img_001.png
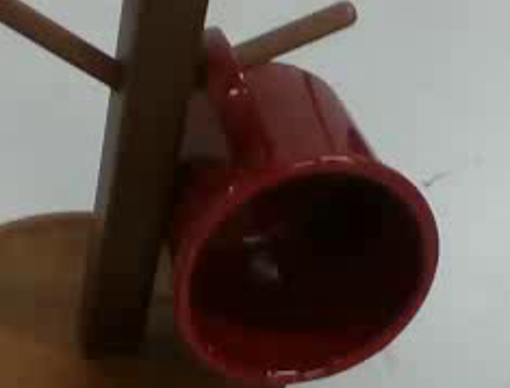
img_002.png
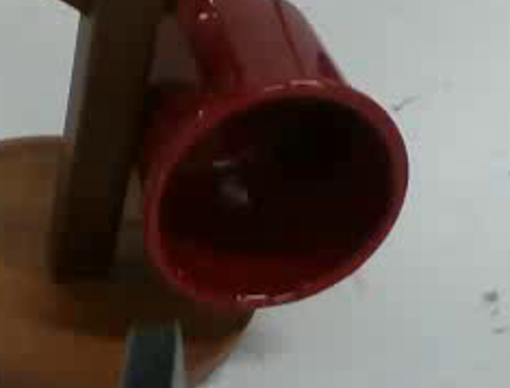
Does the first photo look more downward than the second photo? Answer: no
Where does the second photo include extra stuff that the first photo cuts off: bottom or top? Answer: bottom
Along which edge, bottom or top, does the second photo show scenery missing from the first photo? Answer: bottom
